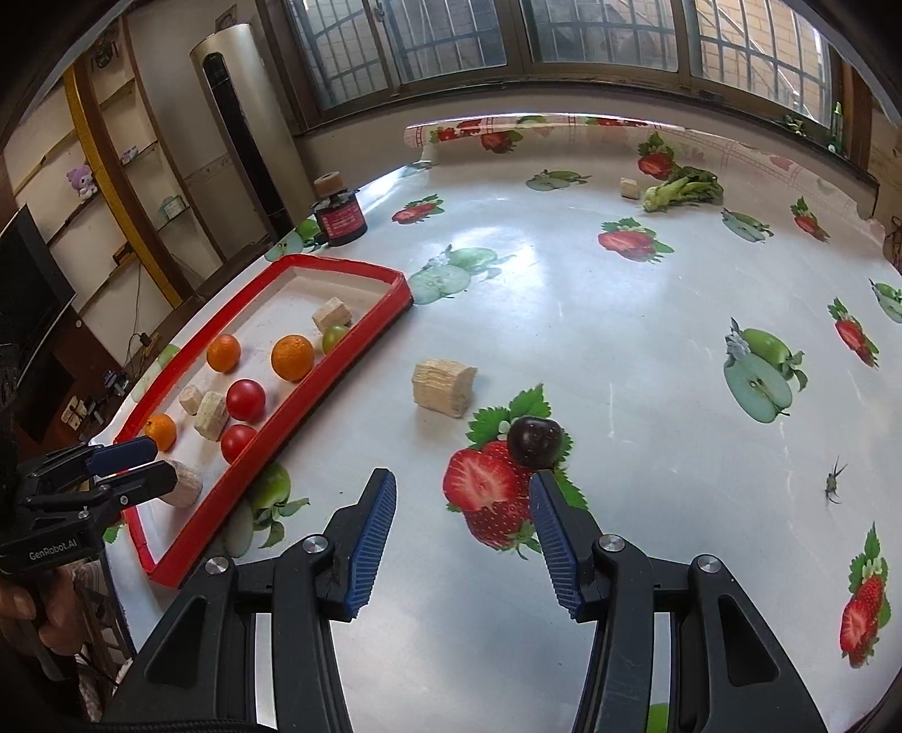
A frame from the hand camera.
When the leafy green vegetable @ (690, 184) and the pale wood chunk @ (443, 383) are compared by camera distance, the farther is the leafy green vegetable.
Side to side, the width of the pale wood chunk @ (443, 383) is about four centimetres.
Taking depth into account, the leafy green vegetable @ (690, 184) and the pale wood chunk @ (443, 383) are forty centimetres apart.
